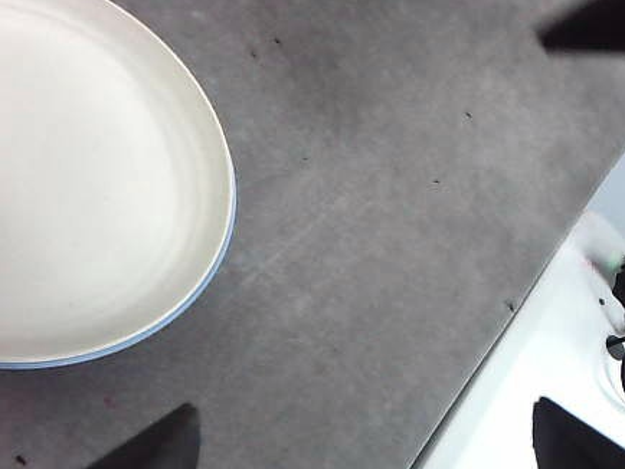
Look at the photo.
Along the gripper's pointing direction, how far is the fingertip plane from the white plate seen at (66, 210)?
204 mm.
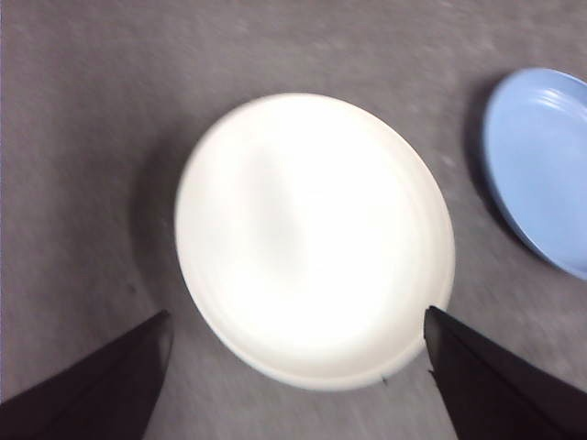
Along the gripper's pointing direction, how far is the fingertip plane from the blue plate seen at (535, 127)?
306 mm.
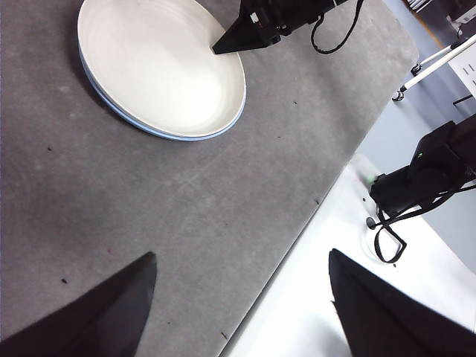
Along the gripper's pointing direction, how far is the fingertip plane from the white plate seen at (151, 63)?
324 mm.
